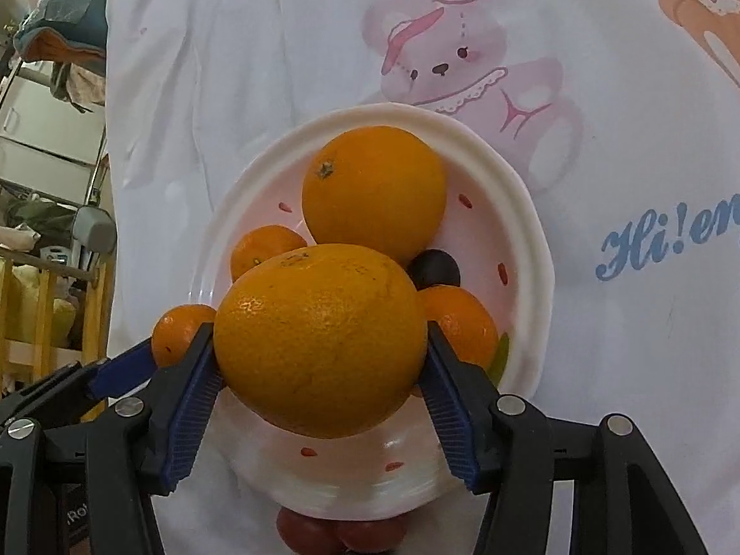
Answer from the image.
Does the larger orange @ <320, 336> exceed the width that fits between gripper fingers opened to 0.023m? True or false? True
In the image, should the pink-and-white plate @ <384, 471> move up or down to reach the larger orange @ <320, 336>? Up
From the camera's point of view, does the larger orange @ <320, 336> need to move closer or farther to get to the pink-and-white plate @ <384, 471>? Farther
